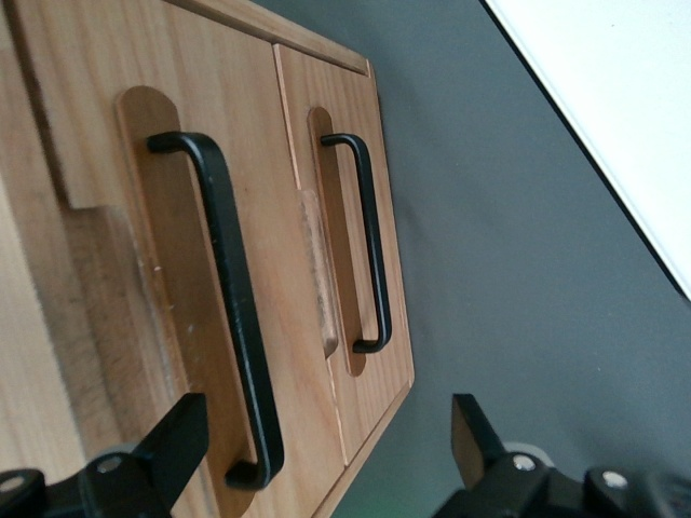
1. Estimate how far from the lens point (x=491, y=195) is. Reply in plain English.
Depth: 40.0 cm.
2. Does this frame include the backing plate? True or false?
true
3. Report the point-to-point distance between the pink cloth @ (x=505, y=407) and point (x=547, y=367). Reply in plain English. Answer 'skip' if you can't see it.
skip
